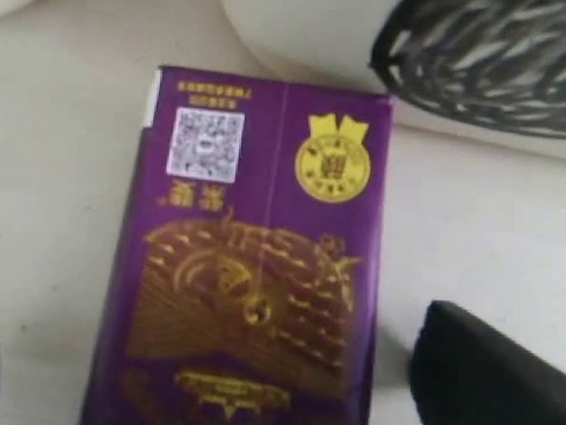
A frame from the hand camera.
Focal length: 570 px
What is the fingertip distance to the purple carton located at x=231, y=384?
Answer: 20 mm
